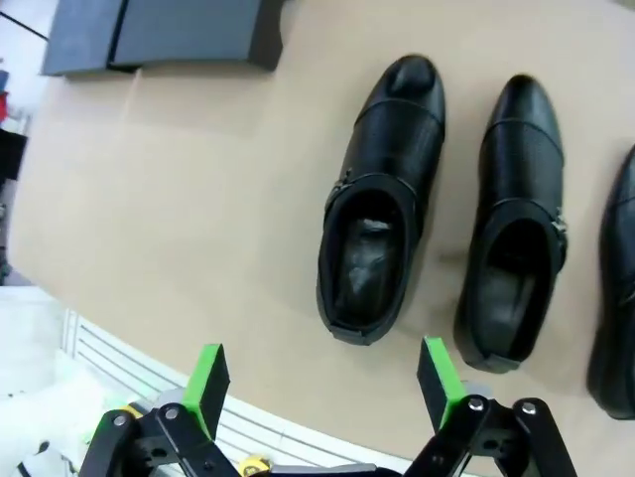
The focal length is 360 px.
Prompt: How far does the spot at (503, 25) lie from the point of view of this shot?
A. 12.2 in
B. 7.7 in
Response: A.

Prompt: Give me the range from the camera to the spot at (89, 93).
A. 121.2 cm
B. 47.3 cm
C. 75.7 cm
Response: B.

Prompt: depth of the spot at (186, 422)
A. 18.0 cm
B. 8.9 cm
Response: B.

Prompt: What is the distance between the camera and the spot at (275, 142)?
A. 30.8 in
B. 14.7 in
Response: B.

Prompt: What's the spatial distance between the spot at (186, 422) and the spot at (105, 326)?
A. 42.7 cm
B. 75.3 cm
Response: A.

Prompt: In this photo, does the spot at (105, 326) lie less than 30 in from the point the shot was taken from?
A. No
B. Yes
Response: B.

